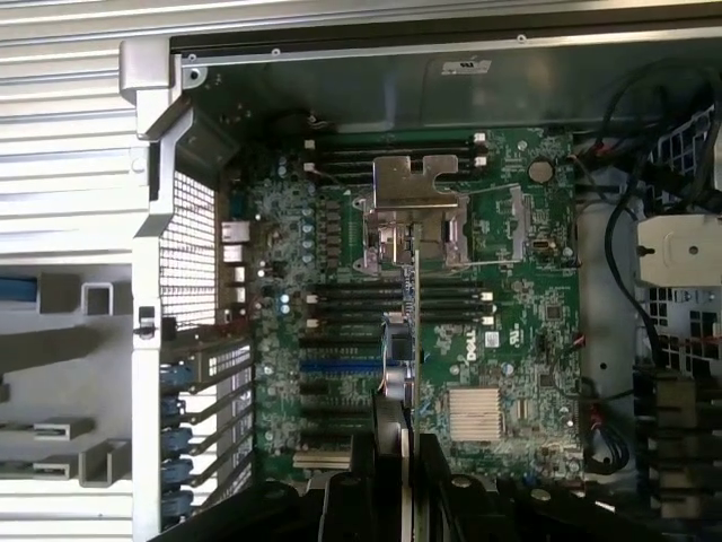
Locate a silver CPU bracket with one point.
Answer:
(416, 186)

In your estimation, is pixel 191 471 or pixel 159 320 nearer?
pixel 159 320

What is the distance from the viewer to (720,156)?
11.59 inches

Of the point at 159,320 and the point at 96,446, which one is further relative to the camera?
the point at 96,446

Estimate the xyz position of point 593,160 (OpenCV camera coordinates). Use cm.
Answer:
(20.2, -10.0, 38.0)

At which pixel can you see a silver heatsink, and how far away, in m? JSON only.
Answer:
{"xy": [476, 412], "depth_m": 0.377}

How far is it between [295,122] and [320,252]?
0.370 feet

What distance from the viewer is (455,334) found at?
0.386 metres

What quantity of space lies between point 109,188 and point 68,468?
0.879ft

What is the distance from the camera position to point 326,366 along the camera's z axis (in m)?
0.394

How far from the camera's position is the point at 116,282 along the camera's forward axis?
400 millimetres

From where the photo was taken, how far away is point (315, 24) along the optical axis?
1.351 ft

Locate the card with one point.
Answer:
(414, 339)

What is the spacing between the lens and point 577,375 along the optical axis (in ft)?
1.234

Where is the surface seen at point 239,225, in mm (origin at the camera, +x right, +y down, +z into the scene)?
(-101, -43, 374)

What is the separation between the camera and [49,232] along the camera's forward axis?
44.6 centimetres

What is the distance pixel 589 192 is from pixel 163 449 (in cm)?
38.0

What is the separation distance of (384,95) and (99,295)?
307 mm

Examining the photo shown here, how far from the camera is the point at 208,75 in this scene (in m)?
0.259

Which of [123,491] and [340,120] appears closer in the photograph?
[340,120]
